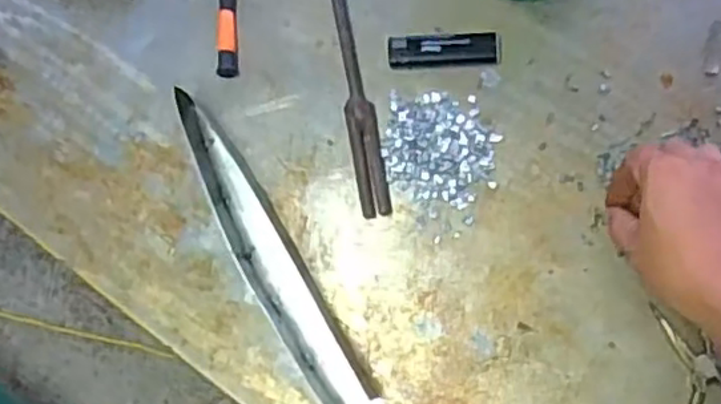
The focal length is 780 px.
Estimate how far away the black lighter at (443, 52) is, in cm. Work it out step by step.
Edge pixels: (387, 53), (499, 47)
True span ≈ 8.2 cm
Apparent span = √((499 − 387)² + (53 − 47)²) = 112 px
Distance = focal length × true span ÷ apparent span = 780 × 8.2 ÷ 112 = 57.1 cm
